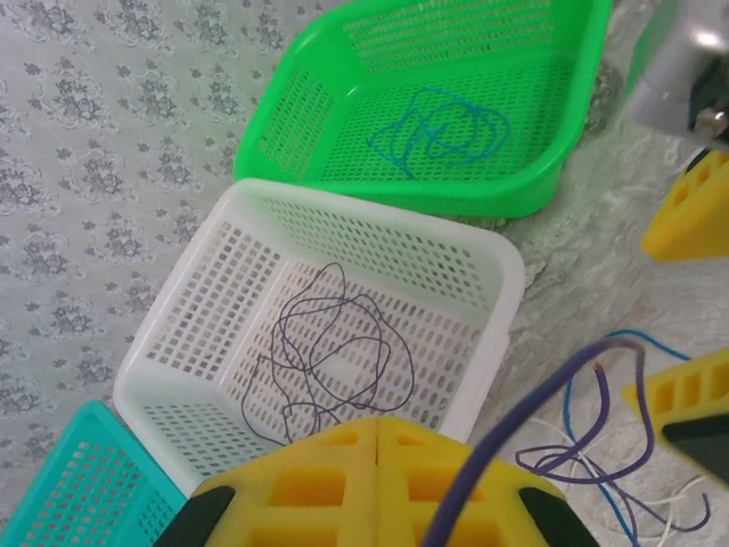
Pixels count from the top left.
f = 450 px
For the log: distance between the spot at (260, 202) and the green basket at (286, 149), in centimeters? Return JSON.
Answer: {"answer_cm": 11.4}
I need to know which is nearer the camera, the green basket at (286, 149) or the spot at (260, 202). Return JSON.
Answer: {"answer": "spot at (260, 202)"}
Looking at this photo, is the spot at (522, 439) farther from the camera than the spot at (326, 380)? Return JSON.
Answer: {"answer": false}
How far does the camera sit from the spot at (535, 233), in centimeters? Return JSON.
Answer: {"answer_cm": 39.5}
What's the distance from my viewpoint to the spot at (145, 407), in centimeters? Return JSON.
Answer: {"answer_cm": 42.5}
